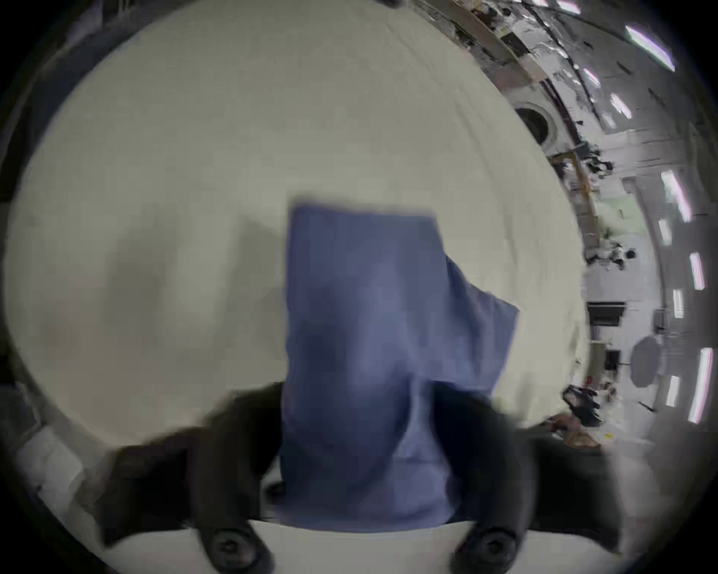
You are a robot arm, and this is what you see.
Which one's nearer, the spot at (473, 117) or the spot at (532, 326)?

Going with the spot at (473, 117).

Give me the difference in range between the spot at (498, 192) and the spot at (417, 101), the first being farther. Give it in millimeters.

I'd say 90 mm.

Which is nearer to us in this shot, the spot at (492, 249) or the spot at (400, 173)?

The spot at (400, 173) is closer.

